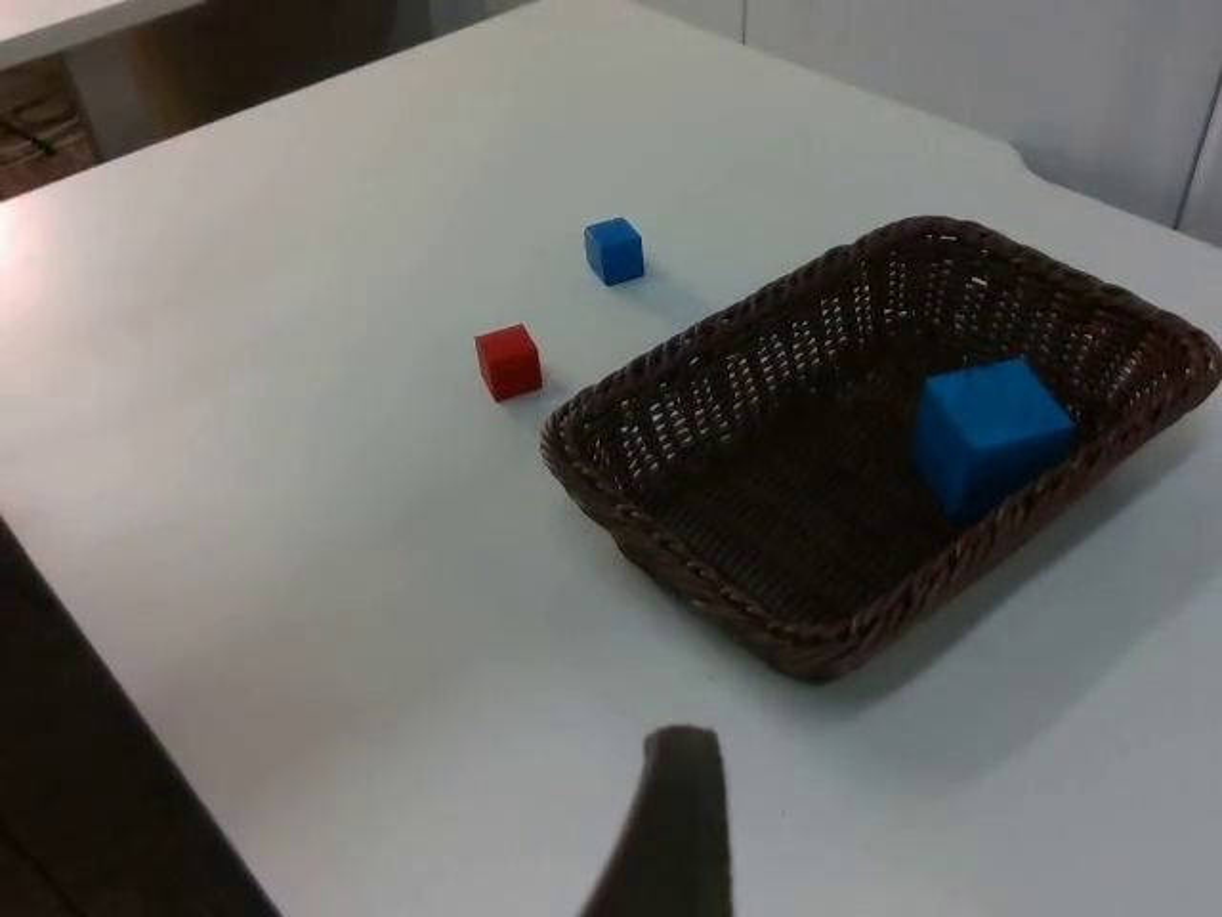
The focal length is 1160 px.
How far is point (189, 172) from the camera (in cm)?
88.9
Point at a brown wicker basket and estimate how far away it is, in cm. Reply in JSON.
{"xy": [739, 459], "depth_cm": 59.7}
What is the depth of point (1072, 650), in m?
0.509
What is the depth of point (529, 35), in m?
1.052
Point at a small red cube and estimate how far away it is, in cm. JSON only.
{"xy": [510, 371], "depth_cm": 65.3}
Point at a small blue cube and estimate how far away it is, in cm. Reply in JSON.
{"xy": [995, 428], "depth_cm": 52.1}
